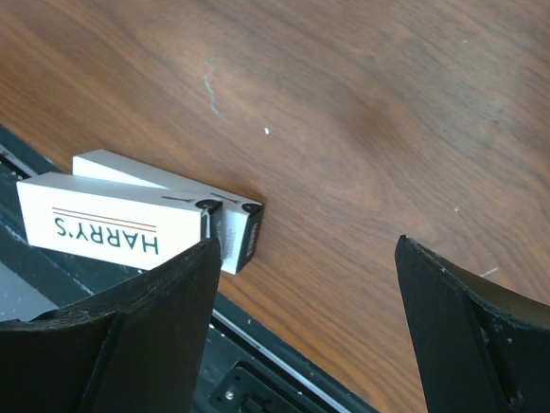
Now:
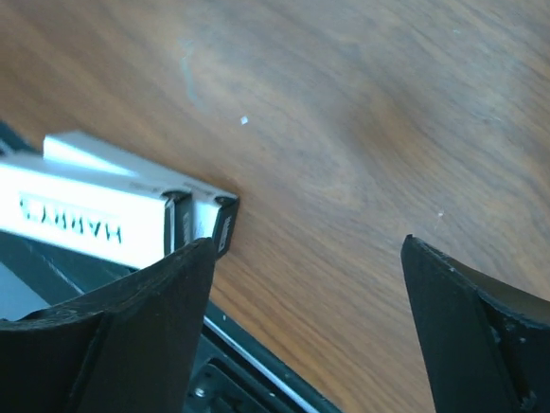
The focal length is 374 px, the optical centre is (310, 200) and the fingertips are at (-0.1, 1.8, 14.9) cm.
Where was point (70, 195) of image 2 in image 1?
[103, 210]
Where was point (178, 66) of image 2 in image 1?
[201, 83]
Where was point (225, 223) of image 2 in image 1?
[252, 229]
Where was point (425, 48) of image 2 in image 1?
[436, 58]
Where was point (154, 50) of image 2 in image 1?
[178, 69]
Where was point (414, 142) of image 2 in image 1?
[429, 144]
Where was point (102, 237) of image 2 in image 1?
[139, 248]
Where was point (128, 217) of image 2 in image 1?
[163, 228]
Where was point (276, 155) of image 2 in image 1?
[299, 163]
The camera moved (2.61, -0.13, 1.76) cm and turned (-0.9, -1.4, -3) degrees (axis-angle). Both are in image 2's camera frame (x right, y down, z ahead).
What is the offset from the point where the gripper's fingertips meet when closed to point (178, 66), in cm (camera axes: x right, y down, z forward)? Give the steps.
Match in image 1: (201, 83)
Lens distortion: small
Without the rotation = (201, 83) rotated by (0.9, 1.4, 3) degrees = (217, 72)
Parallax in x = 217 - 178 = 39 px
Pixels from centre = 217 - 310 = -93 px
Depth = (focal length × move right - pixels from centre × move ahead) / parallax = (374 × 2.61 - (-93) × 1.76) / 39 = (976.14 - (-163.68)) / 39 = 1139.82 / 39 = 29.2 cm
Right of the camera = (x - centre x) × depth / focal length = (178 - 310) × 29.2 / 374 = -10.3 cm
Down from the camera = (y - centre y) × depth / focal length = (66 - 200) × 29.2 / 374 = -10.5 cm
Offset = (right, down, depth) - fingertips = (-10.3, -10.5, 29.2) - (-0.1, 1.8, 14.9) = (-10.2, -12.3, 14.3) cm
Between the fingers? no
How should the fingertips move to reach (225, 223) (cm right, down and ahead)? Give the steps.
Match in image 1: (252, 229)
Lens distortion: small
Without the rotation = (252, 229) rotated by (0.9, 1.4, 3) degrees = (260, 220)
Parallax in x = 260 - 225 = 35 px
Pixels from centre = 260 - 310 = -50 px
Depth = (focal length × move right - pixels from centre × move ahead) / parallax = (374 × 2.61 - (-50) × 1.76) / 35 = (976.14 - (-88)) / 35 = 1064.14 / 35 = 30.4 cm
Right of the camera = (x - centre x) × depth / focal length = (225 - 310) × 30.4 / 374 = -6.9 cm
Down from the camera = (y - centre y) × depth / focal length = (223 - 200) × 30.4 / 374 = 1.9 cm
Offset = (right, down, depth) - fingertips = (-6.9, 1.9, 30.4) - (-0.1, 1.8, 14.9) = (-6.8, 0.1, 15.5) cm
Between the fingers? no
